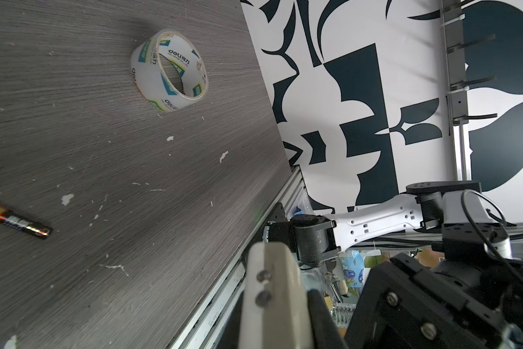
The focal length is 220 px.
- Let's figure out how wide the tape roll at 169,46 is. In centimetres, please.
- 9.7 centimetres
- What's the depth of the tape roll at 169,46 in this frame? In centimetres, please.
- 31.0 centimetres
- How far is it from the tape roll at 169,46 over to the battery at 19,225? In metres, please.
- 0.252 metres
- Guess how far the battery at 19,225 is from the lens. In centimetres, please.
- 17.1 centimetres
